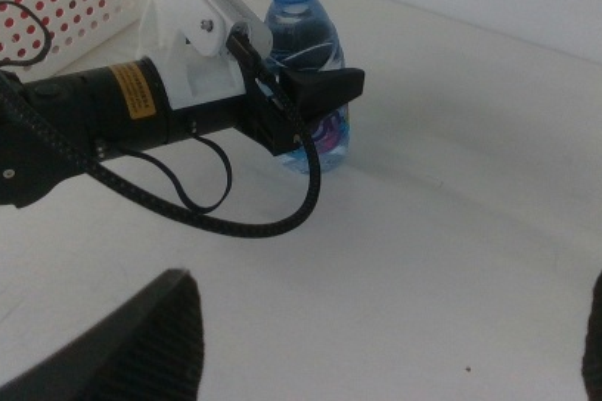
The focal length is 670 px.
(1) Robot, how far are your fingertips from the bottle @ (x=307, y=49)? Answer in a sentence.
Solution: The separation between the fingertips and the bottle @ (x=307, y=49) measures 0.340 m.
